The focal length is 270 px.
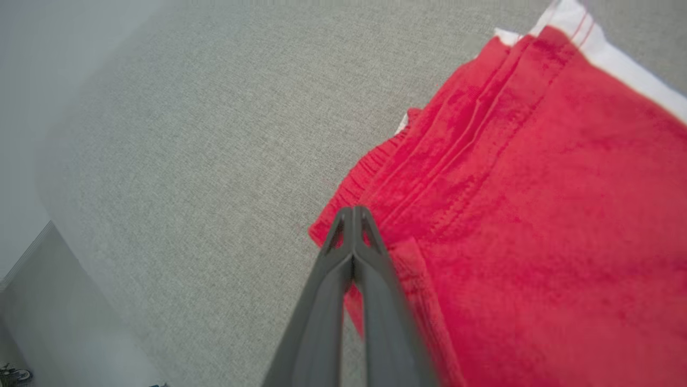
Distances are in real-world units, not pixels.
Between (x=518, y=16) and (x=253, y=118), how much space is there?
211mm

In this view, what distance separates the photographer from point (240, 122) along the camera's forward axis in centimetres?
20.4

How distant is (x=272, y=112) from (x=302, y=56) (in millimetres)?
56

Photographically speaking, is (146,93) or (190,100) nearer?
(190,100)

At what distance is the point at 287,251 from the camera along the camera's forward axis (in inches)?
6.34

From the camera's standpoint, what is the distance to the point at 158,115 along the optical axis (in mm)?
233

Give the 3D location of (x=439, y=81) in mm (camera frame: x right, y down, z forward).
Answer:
(66, -74, 177)

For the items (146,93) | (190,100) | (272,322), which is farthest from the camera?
(146,93)

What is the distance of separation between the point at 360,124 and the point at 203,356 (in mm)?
178

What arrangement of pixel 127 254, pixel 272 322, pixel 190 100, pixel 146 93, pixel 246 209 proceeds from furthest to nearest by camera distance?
1. pixel 146 93
2. pixel 190 100
3. pixel 127 254
4. pixel 246 209
5. pixel 272 322

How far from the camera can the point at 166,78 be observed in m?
0.250

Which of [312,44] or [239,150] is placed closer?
[239,150]

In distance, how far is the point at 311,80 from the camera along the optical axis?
202 mm

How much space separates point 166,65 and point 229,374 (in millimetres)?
279

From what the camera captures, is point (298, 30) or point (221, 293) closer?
point (221, 293)

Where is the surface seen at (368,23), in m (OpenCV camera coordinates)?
(0.023, -0.138, 0.214)

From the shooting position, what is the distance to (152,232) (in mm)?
196

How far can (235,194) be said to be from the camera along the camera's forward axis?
0.184m

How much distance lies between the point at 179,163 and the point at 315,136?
0.370ft

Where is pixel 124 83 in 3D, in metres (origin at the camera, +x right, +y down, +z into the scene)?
(-0.226, -0.113, 0.268)

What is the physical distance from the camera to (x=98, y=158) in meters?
0.238

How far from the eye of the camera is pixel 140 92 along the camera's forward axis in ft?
0.831

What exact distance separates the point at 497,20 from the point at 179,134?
0.262m
